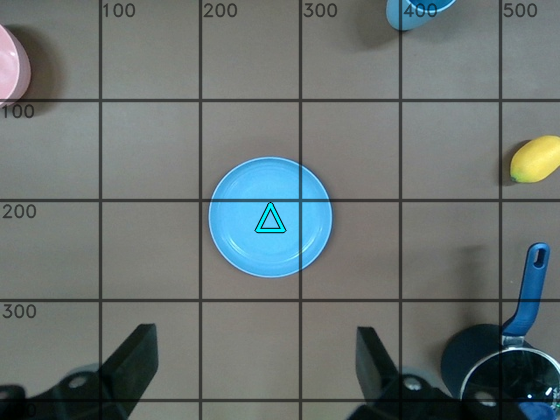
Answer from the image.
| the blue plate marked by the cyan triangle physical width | 198 millimeters |
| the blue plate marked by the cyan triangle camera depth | 557 millimeters |
